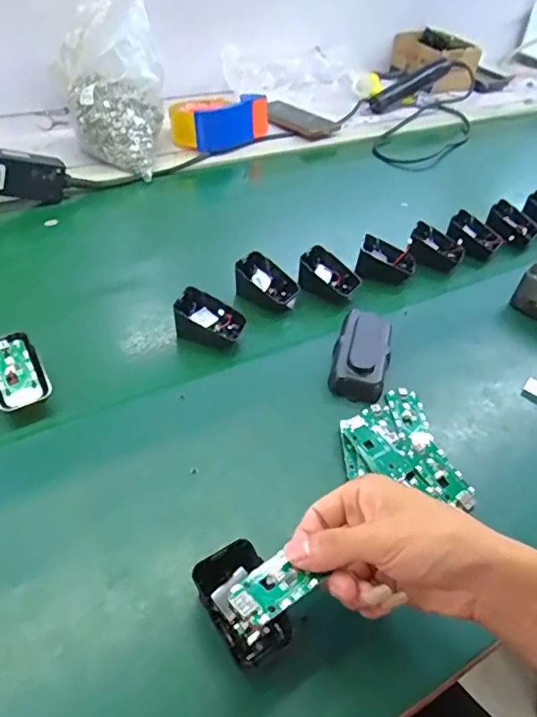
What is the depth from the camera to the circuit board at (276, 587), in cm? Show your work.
Opposite edges: (242, 621), (309, 572)
Physical size parallel to the image plane ≈ 4.8 cm
Apparent size = √((309 - 242)² + (621 - 572)²) = 83 px
Focal length ≈ 540 px
Distance = focal length × physical size / apparent size = 540 × 4.8 / 83 = 31.2 cm
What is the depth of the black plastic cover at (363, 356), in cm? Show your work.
Opposite edges: (371, 312), (350, 400)
Physical size parallel to the image plane ≈ 8.7 cm
Apparent size = √((371 - 350)² + (400 - 312)²) = 90 px
Distance = focal length × physical size / apparent size = 540 × 8.7 / 90 = 52.2 cm
